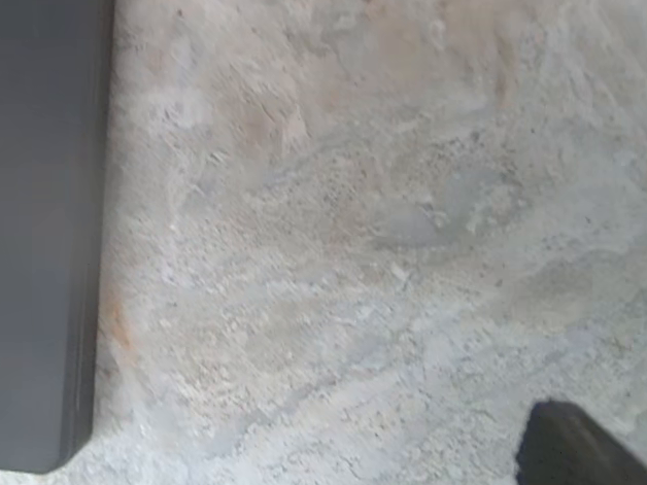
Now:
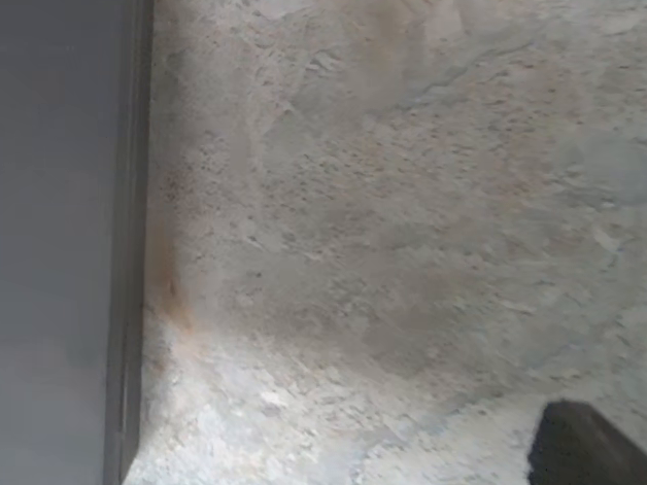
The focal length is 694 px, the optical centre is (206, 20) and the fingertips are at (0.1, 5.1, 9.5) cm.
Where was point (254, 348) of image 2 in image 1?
[171, 356]
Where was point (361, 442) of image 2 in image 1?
[242, 421]
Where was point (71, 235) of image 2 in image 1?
[46, 272]
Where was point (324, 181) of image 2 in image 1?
[217, 238]
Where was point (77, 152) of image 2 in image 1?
[52, 215]
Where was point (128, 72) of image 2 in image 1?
[87, 163]
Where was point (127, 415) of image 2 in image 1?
[79, 397]
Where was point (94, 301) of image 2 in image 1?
[58, 313]
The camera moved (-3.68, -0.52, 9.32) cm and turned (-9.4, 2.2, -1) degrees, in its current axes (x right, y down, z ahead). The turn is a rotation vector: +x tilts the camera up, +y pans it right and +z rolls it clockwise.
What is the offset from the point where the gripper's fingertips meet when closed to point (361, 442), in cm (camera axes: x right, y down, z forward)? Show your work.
Same point in image 1: (242, 421)
Lens distortion: small
With the camera's turn undone = (242, 421) rotated by (9.4, -2.2, 1) degrees = (208, 281)
Parallax in y = 281 - 442 = -161 px
Pixels from centre = 281 - 20 = 261 px
Depth = (focal length * move down - pixels from centre * move ahead) / parallax = (694 * (-0.52) - 261 * 9.32) / (-161) = (-360.88 - 2432.52) / (-161) = -2793.4 / (-161) = 17.4 cm
Right of the camera: about 3.9 cm
Down from the camera: about 9.9 cm
Offset = (right, down, depth) - fingertips = (3.9, 9.9, 17.4) - (0.1, 5.1, 9.5) = (3.8, 4.8, 7.9) cm
Between the fingers? no
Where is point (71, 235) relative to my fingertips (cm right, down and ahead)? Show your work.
Same point in image 1: (46, 272)
Lens distortion: small, but non-square pixels can throw off triangulation
Depth by eye: about 16.5 cm
Right of the camera: about -3.2 cm
Down from the camera: about 4.8 cm
Offset = (right, down, depth) - fingertips = (-3.2, 4.8, 16.5) - (0.1, 5.1, 9.5) = (-3.3, -0.3, 7.0) cm
Between the fingers? no
